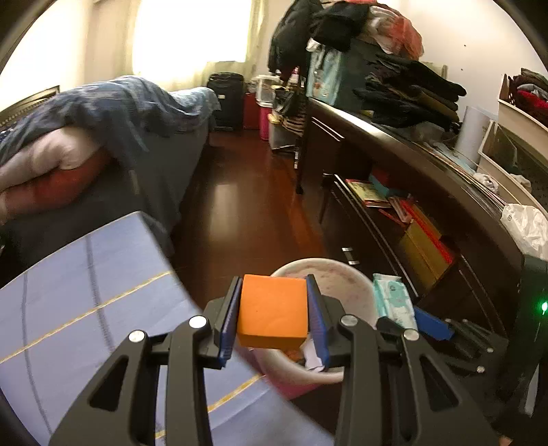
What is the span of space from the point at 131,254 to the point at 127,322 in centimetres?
10.4

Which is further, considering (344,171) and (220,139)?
(220,139)

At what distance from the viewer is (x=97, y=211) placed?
0.31 meters

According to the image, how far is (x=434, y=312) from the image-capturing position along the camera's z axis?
0.34 m

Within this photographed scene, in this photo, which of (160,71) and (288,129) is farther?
(160,71)

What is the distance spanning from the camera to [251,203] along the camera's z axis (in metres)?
1.26

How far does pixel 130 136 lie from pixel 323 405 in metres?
0.87

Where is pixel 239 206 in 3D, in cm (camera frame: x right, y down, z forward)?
(-20.6, -12.8, 122.2)

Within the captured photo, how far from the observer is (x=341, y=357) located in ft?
0.20

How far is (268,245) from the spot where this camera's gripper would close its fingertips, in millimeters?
878

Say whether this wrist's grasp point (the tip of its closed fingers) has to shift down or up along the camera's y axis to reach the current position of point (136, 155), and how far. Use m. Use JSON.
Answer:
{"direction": "up", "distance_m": 0.180}

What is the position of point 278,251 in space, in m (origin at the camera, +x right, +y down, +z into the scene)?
(0.017, 0.109, 0.983)

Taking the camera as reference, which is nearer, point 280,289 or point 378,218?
point 280,289

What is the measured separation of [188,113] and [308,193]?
30.35 inches

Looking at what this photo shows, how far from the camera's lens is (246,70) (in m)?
2.13

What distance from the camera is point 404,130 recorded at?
0.48m

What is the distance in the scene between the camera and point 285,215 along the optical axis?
1.20m

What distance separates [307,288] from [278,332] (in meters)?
0.03

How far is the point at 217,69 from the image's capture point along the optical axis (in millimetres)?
2046

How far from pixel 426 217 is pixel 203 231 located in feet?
3.12

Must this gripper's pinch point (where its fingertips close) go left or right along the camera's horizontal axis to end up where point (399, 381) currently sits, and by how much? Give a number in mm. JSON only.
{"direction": "right", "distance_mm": 43}

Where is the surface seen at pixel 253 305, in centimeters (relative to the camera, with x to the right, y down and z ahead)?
(-1.0, 3.8, 9.9)

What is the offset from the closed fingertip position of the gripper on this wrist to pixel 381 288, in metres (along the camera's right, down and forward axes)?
(0.103, 0.023, 0.048)

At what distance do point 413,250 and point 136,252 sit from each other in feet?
2.20

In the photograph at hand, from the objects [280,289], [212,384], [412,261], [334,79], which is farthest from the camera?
[334,79]

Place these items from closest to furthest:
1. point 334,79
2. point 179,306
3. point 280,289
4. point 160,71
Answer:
point 280,289, point 179,306, point 334,79, point 160,71

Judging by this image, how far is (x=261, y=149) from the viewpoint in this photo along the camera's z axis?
6.479 ft
